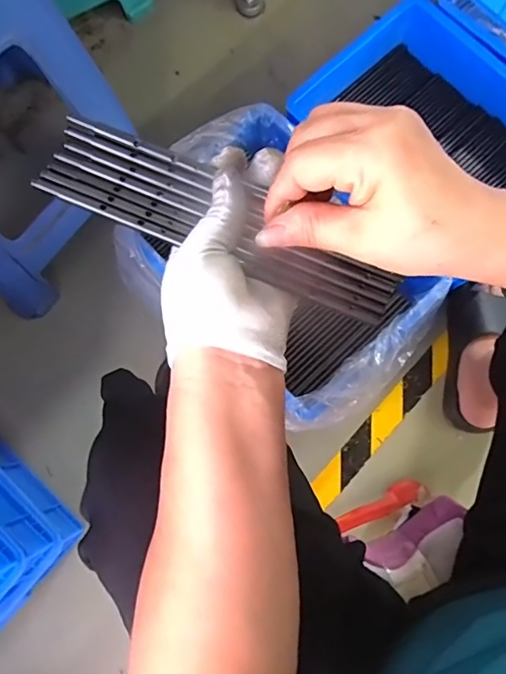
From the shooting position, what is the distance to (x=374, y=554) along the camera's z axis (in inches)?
20.19

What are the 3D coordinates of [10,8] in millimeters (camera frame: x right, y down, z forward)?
(-244, -331, 492)

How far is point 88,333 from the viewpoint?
2.814 ft

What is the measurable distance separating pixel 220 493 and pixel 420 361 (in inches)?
24.01

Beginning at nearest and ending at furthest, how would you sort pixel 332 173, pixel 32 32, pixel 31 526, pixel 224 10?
pixel 332 173
pixel 32 32
pixel 31 526
pixel 224 10

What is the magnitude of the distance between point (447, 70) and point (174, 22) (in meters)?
0.505

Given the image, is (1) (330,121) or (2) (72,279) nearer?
(1) (330,121)

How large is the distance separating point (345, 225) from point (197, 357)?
101mm

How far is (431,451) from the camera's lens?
0.765m

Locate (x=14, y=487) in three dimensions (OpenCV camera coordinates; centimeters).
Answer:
(-32.7, 20.6, 66.9)

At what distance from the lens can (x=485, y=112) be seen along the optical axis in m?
0.840

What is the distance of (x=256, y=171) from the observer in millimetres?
298

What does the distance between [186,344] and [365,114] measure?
5.75 inches

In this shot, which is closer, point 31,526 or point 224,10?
point 31,526

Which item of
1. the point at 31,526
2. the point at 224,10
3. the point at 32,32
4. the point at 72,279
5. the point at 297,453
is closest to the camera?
the point at 32,32

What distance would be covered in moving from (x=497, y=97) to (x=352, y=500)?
27.37 inches

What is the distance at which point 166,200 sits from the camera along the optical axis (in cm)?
30.0

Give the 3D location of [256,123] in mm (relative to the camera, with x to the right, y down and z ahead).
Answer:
(5, -328, 748)

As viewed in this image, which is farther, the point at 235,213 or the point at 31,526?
the point at 31,526

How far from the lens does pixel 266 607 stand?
259 mm

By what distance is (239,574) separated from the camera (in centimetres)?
25.1

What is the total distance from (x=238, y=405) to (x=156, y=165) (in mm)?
154

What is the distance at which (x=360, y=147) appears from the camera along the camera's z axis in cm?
22.5
